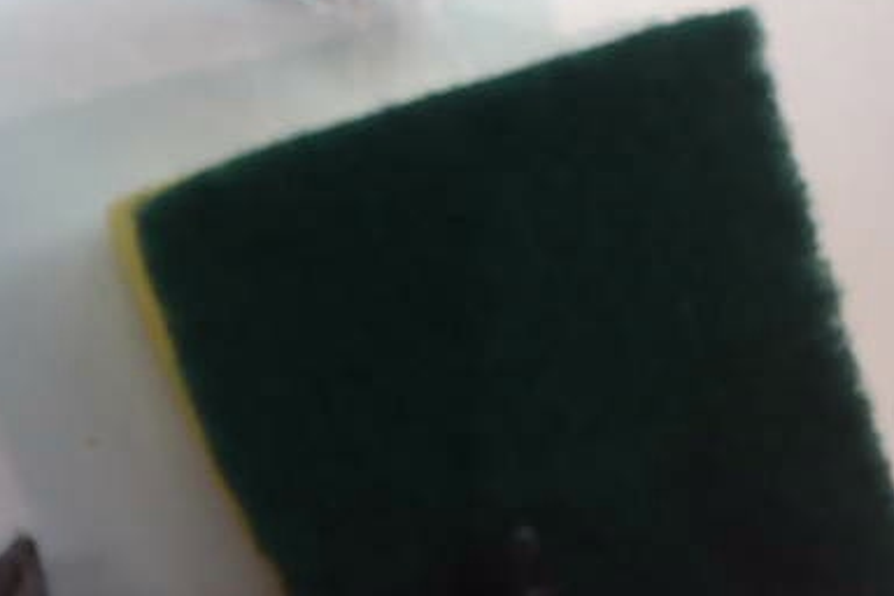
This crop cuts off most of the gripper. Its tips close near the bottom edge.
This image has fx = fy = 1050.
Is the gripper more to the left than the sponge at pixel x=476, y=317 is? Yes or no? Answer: Yes
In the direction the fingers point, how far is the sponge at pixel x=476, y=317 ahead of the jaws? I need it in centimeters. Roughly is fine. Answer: About 3 centimeters
